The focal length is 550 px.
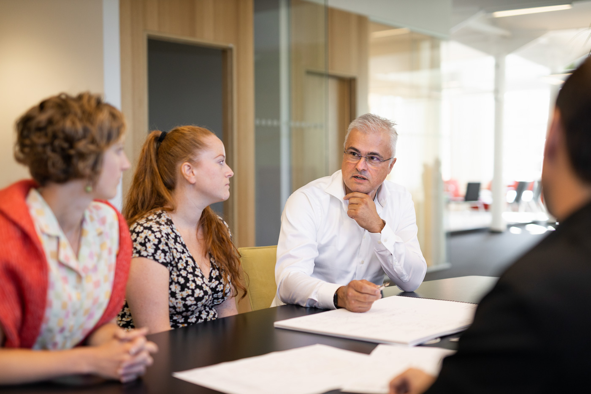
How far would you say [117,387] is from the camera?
100cm

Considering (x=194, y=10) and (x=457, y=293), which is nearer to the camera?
(x=457, y=293)

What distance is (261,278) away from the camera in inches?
88.8

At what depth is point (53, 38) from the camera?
4137 millimetres

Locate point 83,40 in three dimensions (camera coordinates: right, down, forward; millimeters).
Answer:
(-1533, -1132, 3977)

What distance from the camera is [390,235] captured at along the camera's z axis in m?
2.08

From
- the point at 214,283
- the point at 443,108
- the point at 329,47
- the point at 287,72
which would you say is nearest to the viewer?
the point at 214,283

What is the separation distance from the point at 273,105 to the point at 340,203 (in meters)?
2.96

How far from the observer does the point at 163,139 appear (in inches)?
81.4

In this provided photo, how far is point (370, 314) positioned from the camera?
1584mm

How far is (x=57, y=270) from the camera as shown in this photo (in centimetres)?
103

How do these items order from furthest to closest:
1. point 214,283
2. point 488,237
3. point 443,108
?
point 488,237
point 443,108
point 214,283

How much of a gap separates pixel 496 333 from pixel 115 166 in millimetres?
774

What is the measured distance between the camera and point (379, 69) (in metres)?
6.72

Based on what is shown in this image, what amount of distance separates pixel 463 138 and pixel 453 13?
330 centimetres

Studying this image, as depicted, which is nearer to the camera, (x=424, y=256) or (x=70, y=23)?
(x=70, y=23)

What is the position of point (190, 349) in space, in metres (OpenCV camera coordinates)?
(-0.24, 0.35, 1.26)

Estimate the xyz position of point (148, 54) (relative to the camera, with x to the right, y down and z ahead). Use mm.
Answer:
(-1836, -1781, 6867)

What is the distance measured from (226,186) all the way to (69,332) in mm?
1019

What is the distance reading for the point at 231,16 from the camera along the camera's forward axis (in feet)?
16.0

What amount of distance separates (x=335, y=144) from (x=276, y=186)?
5.42 ft

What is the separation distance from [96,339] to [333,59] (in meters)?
5.43

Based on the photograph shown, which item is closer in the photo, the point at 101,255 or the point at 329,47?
the point at 101,255
